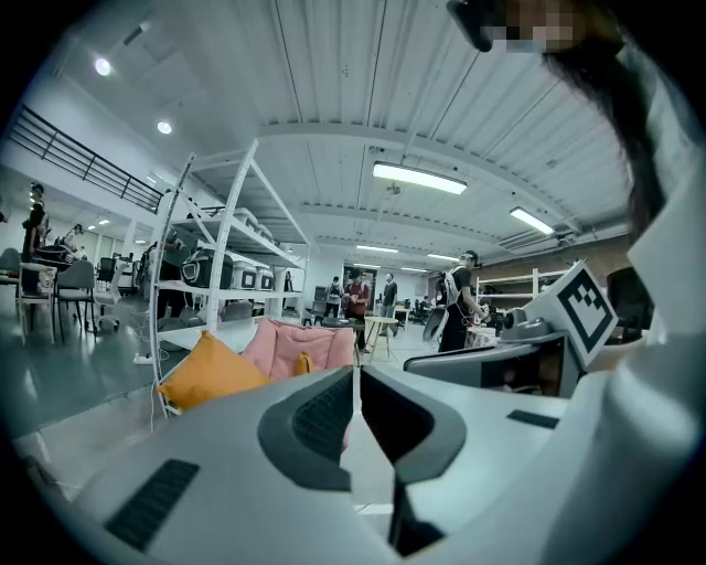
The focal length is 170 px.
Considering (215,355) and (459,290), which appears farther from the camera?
(459,290)

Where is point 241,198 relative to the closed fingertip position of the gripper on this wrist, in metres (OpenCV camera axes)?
(-1.040, -0.845, 1.144)

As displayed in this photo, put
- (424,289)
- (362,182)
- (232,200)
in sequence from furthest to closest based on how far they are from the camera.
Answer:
(424,289) → (362,182) → (232,200)

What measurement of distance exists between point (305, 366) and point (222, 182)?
1481mm

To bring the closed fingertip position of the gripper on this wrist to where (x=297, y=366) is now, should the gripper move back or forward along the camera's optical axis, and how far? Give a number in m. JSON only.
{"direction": "forward", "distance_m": 0.710}

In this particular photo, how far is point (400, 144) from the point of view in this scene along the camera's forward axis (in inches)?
54.83

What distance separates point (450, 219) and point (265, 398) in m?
4.094

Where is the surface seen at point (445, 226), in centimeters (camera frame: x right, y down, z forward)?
(211.4, -132.8, 344.4)

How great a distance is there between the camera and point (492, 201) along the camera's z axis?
223.3 centimetres

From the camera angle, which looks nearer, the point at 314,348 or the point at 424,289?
the point at 314,348

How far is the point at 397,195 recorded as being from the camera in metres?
2.762

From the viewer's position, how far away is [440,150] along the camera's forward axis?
56.08 inches

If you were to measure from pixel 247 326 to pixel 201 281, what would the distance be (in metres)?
0.926

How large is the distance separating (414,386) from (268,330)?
3.614 ft

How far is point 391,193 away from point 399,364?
2653 mm

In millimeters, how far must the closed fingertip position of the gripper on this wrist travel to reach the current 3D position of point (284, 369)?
1004

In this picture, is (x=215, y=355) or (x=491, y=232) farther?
(x=491, y=232)

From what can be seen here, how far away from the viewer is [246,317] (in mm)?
1976

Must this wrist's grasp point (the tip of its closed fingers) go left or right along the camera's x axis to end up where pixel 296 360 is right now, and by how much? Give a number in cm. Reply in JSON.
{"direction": "left", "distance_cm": 36.1}

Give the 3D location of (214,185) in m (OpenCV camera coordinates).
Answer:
(-1.157, -0.820, 1.022)

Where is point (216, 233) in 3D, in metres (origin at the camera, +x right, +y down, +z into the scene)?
(-1.020, -0.380, 1.006)

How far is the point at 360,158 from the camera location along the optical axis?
193.9 cm

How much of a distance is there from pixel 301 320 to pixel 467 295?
7.789 ft

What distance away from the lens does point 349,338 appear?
3.248 feet

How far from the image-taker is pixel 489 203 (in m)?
2.330

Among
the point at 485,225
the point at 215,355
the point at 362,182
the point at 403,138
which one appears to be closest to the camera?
the point at 215,355

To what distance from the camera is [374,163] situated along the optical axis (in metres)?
1.620
